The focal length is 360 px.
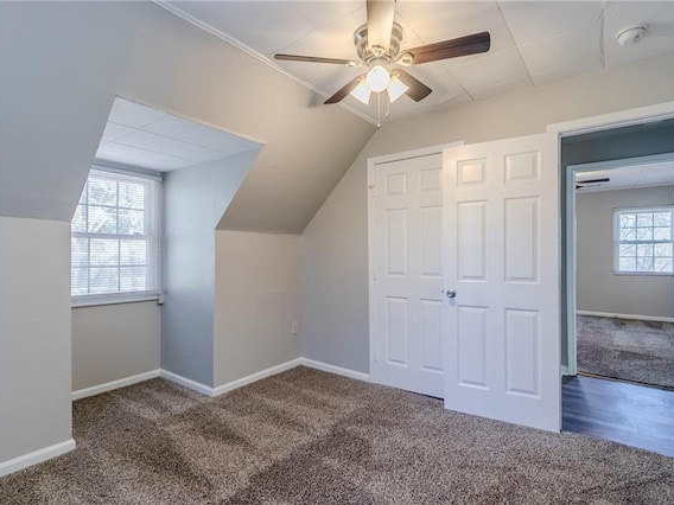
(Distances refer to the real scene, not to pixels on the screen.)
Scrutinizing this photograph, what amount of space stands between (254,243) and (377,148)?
1559mm

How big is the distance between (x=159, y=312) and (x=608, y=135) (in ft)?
16.3

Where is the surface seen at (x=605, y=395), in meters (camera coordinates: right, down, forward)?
(2.44, 1.30, 3.18)

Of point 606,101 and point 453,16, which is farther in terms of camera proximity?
point 606,101

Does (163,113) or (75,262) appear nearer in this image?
(163,113)

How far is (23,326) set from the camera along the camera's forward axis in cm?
229

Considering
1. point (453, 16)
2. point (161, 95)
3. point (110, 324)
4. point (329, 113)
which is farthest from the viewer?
point (110, 324)

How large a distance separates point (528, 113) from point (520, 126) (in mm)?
105

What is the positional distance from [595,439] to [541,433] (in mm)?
332

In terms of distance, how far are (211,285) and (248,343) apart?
713 millimetres

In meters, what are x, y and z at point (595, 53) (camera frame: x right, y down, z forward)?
(1.63, -1.25, 2.21)

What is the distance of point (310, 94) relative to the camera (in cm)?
274

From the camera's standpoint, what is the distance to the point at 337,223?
152 inches

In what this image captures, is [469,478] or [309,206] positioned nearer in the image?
[469,478]

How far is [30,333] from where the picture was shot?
2.32 meters

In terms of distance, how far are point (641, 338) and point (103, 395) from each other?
22.4ft

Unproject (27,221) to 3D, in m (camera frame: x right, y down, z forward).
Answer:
(-1.87, -0.19, 2.29)

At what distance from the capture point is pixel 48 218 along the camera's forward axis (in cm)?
236

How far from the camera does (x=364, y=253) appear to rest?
12.0 ft

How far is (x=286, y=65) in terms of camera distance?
7.86ft

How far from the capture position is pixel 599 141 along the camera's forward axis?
363 cm

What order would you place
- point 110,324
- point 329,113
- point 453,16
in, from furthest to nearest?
point 110,324, point 329,113, point 453,16

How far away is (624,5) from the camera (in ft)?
5.81
